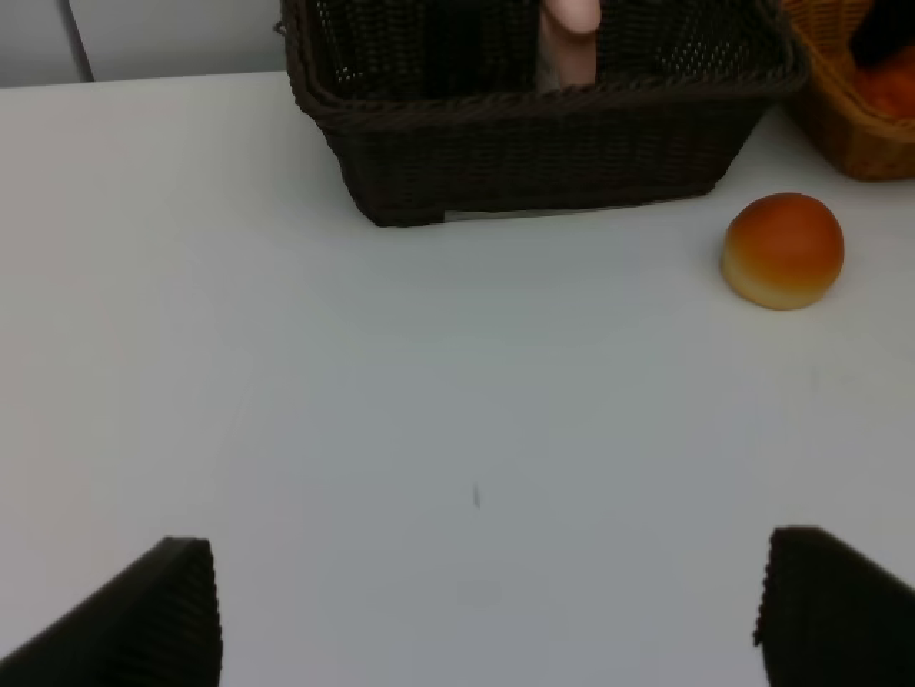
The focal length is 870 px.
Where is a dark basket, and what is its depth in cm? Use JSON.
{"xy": [659, 57], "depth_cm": 64.9}
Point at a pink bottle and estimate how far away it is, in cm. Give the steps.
Location: (574, 57)
Edge pixels: (540, 44), (594, 46)
Size in the image = √((594 − 540)² + (46 − 44)²) = 54 px
Physical size ≈ 3.7 cm
Distance = focal length × physical size ÷ size in the image = 870 × 3.7 ÷ 54 = 59.6 cm
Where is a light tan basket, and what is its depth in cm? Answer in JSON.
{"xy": [868, 143], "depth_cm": 54.9}
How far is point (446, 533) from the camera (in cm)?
41.3
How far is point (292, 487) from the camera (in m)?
0.43
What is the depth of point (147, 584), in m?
0.10
